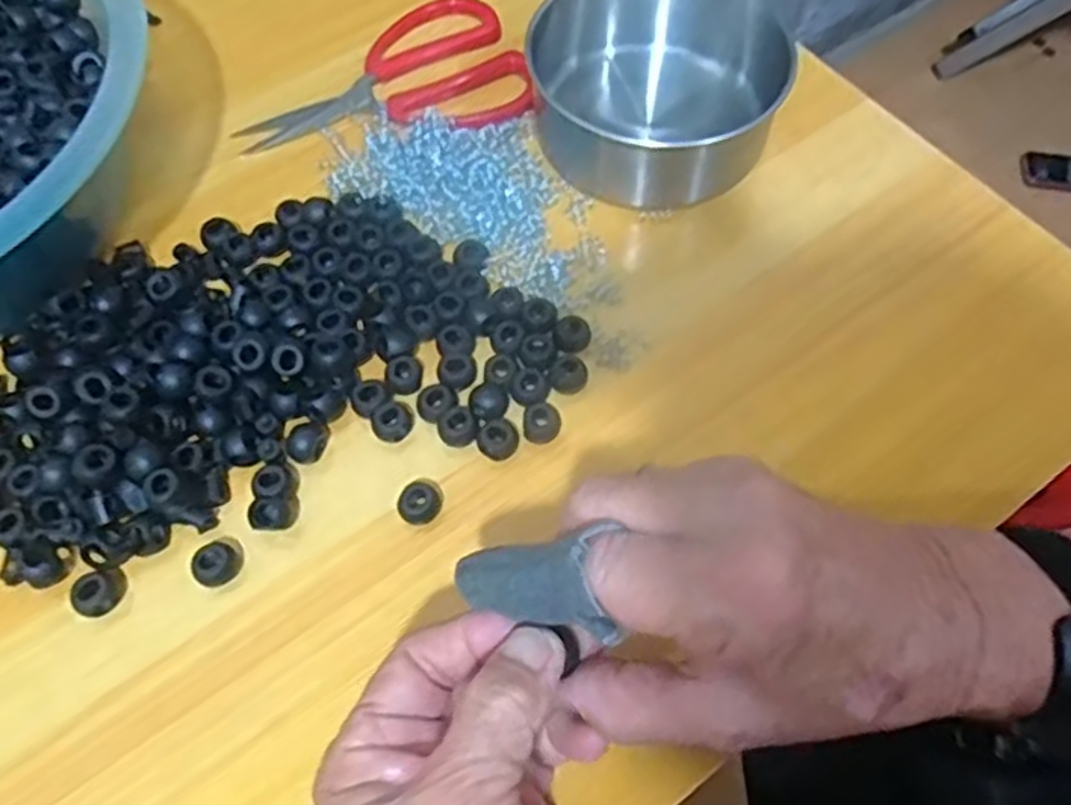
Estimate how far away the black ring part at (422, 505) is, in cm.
35.9
